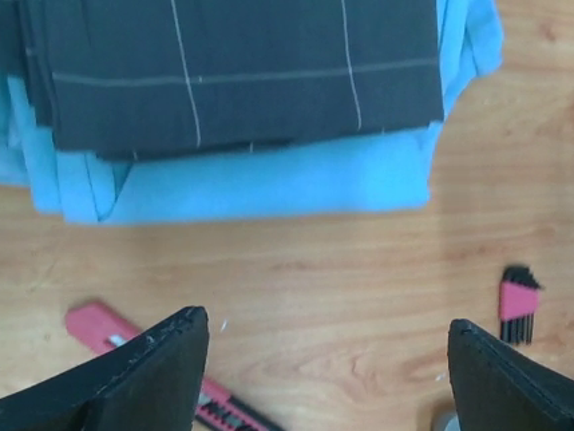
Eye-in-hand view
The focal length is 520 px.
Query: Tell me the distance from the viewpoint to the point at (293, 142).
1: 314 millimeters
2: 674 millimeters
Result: 1: 314 millimeters
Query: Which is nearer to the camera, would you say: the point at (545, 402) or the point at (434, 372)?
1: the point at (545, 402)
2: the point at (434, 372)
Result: 1: the point at (545, 402)
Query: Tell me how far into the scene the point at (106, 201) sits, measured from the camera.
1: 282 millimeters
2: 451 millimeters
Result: 1: 282 millimeters
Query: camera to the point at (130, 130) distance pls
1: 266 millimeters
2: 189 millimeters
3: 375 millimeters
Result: 1: 266 millimeters
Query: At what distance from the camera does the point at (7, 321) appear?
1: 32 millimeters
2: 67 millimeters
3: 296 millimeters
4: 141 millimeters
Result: 3: 296 millimeters
